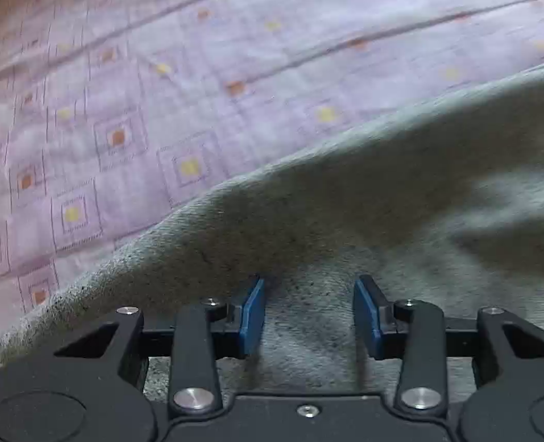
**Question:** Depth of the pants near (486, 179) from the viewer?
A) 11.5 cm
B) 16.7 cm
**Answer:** B

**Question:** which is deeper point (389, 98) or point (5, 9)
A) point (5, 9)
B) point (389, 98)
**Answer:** A

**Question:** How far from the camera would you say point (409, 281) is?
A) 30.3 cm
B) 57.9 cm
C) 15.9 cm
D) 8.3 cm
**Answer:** C

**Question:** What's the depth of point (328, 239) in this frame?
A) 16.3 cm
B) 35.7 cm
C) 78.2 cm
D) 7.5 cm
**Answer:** A

